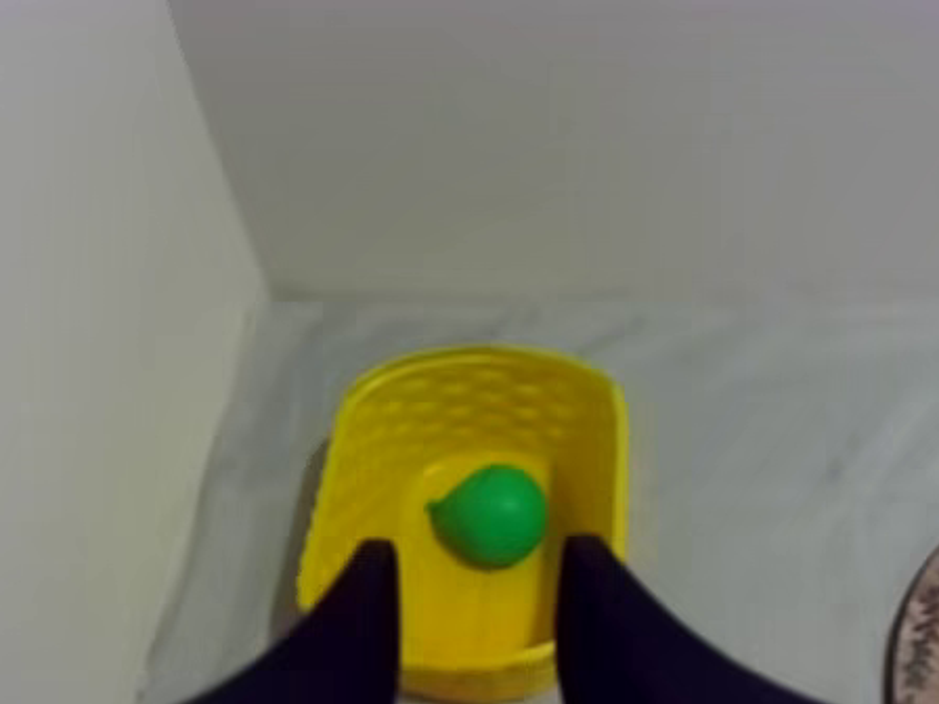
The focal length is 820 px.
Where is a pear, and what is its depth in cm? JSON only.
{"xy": [489, 514], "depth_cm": 55.8}
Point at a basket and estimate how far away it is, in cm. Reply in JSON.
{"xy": [466, 388], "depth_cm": 59.7}
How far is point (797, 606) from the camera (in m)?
0.532
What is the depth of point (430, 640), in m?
0.550
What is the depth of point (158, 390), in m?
0.594
